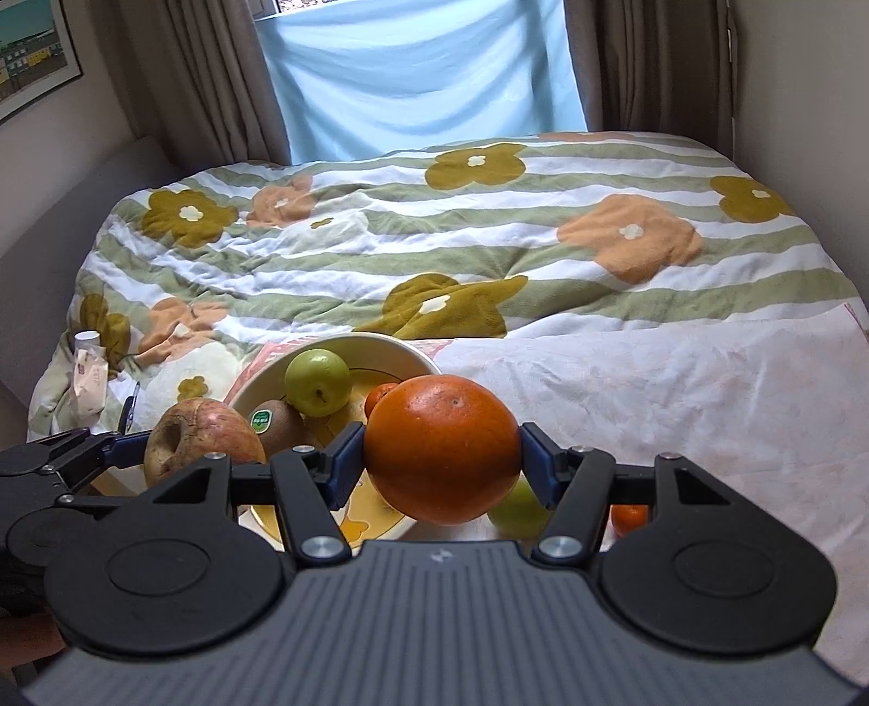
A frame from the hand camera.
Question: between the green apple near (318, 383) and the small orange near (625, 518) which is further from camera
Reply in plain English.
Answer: The green apple is the farther one.

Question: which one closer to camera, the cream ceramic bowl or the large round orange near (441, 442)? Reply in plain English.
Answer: Closer: the large round orange

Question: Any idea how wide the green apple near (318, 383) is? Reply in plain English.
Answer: I'd say 2.1 inches.

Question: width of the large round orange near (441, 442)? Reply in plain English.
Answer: roughly 2.0 inches

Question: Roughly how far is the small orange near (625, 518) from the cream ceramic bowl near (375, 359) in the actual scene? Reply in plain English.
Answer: It's about 9.0 inches.

